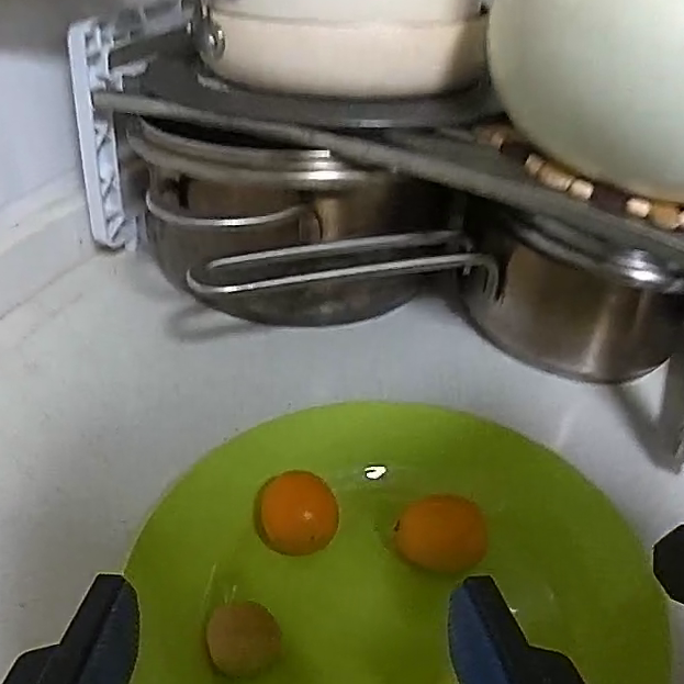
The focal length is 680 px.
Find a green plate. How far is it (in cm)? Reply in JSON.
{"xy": [585, 550], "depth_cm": 27.3}
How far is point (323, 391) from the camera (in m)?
0.36
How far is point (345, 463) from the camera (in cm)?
31.3
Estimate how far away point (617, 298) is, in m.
0.33
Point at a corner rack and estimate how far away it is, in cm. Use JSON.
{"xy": [411, 143], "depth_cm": 30.1}
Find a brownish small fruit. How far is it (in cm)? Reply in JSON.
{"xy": [240, 639], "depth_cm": 23.0}
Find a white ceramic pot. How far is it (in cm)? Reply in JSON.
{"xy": [642, 56], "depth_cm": 20.9}
